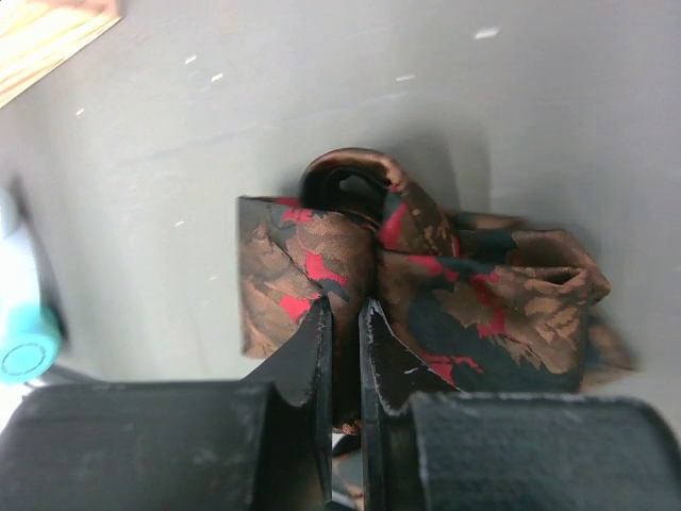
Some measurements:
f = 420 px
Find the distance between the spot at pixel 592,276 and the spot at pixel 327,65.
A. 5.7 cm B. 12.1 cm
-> B
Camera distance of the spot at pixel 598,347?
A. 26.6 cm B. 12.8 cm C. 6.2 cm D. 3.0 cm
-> B
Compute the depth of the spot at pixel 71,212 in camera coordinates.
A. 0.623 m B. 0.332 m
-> B
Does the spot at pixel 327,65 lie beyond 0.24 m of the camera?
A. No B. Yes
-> A
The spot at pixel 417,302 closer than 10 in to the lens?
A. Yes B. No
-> A
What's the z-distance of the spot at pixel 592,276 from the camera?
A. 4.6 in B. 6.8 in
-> A
